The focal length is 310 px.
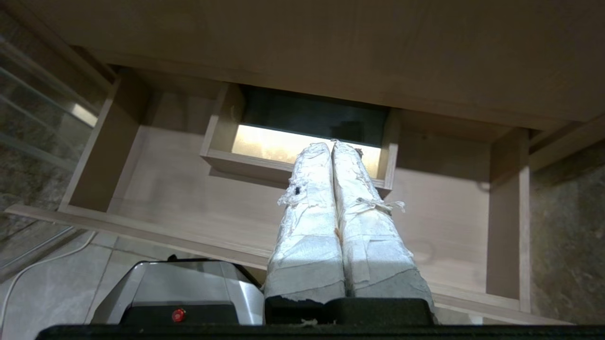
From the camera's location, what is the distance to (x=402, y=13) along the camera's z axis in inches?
14.74

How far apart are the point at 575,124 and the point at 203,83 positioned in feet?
2.550

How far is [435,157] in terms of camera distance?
754mm

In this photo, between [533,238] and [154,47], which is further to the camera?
[533,238]

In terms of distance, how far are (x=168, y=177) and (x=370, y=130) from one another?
54.3cm

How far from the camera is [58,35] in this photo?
22.85 inches

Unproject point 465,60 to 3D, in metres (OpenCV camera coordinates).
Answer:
(0.231, -0.161, 0.433)

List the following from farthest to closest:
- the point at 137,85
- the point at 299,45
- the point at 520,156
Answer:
1. the point at 137,85
2. the point at 520,156
3. the point at 299,45

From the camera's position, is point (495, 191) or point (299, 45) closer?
point (299, 45)

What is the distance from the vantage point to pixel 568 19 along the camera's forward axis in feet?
1.104

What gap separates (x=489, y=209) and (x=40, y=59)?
3.382 feet

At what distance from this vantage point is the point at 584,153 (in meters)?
0.603

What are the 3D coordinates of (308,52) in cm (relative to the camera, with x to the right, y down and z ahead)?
(0.7, -19.3, 48.7)

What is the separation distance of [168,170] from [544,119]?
830mm

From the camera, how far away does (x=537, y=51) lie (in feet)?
1.278

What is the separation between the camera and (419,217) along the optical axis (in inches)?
28.12

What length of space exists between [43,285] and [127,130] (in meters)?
0.598

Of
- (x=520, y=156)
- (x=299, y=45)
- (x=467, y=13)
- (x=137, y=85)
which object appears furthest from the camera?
(x=137, y=85)

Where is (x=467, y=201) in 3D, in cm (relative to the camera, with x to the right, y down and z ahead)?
(38.6, 6.8, 71.7)

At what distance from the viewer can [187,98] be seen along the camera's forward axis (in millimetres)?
836

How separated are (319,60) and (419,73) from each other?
16.2 centimetres

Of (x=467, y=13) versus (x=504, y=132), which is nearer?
(x=467, y=13)

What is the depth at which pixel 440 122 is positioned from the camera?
0.696 m
